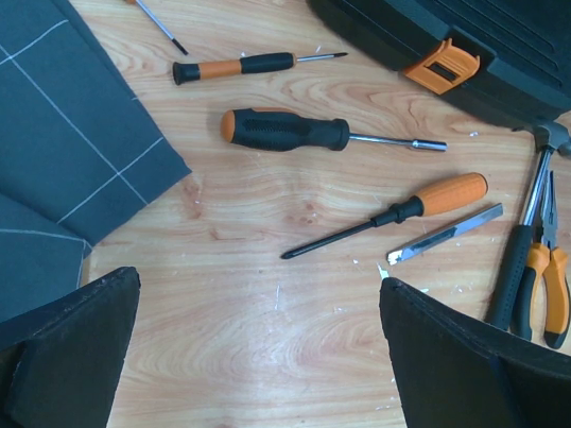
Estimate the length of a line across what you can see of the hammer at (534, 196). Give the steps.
True size ≈ 16.7 cm
Edge pixels: (494, 288), (565, 127)
Size in the image = √((565 − 494)² + (288 − 127)²) = 176 px
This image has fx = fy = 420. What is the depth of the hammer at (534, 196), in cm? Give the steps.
Distance from the camera = focal length × true size / size in the image = 420 × 16.7 / 176 = 39.9 cm
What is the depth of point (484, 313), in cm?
36.9
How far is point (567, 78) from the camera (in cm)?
32.4
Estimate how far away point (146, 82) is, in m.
0.292
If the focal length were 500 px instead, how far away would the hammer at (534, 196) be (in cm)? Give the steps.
Distance from the camera = focal length × true size / size in the image = 500 × 16.7 / 176 = 47.4 cm
